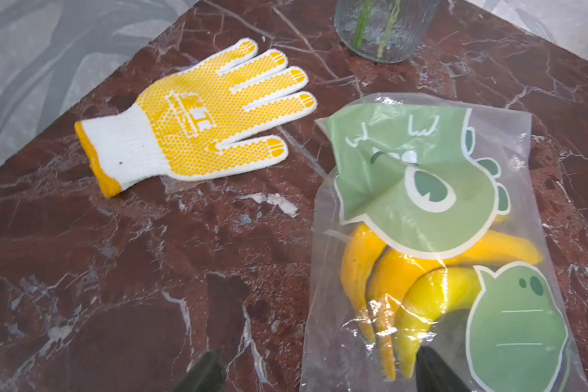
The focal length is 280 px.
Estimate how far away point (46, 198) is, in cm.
23.2
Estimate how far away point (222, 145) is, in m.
0.27
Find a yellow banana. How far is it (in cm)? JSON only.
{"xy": [445, 290], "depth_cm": 21.3}
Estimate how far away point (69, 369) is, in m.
0.19
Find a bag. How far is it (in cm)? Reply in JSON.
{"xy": [431, 265], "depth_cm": 21.4}
